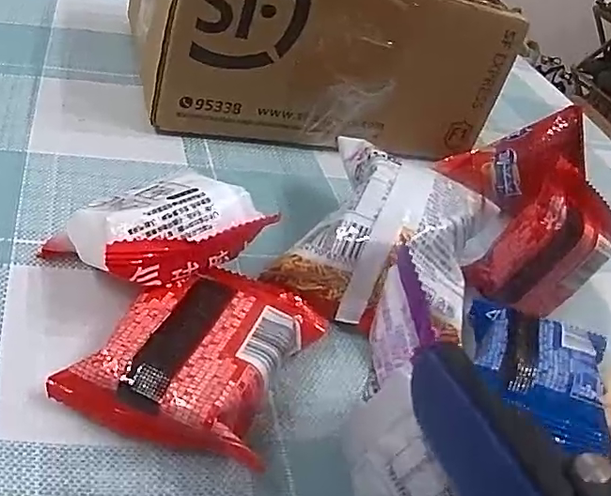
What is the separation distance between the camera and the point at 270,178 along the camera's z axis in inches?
13.11

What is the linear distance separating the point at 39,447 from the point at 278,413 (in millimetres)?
91

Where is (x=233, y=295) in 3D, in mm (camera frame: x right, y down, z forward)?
(-27, 18, 221)

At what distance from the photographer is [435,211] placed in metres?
0.258

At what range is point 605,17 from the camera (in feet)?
6.332

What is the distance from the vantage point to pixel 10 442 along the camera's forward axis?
0.172 m

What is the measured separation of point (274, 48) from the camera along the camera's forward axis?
31.4 centimetres

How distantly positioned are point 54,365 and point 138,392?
47 mm

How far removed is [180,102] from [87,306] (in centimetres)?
14.6

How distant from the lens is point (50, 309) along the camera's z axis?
21.8 cm

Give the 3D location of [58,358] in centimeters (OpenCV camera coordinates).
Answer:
(-9.1, 4.4, 20.3)

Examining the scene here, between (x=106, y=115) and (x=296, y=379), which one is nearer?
(x=296, y=379)

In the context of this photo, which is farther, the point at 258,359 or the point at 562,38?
the point at 562,38

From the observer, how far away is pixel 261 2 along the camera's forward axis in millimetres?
291

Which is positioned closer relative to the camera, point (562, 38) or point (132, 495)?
point (132, 495)

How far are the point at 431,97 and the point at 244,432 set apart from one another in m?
0.267

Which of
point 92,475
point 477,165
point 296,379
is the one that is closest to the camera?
point 92,475

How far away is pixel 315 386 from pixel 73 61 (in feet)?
0.935

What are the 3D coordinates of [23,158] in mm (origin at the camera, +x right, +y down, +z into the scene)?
(-149, -46, 279)

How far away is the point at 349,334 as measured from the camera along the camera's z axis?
264 mm

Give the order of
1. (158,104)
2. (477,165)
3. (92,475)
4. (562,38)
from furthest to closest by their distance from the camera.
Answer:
(562,38) → (477,165) → (158,104) → (92,475)

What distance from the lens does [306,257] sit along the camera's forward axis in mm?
249

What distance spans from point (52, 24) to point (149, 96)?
152 millimetres
